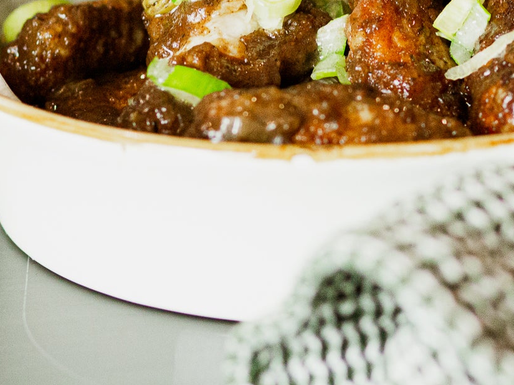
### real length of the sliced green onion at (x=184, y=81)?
Approx. 0.7 inches.

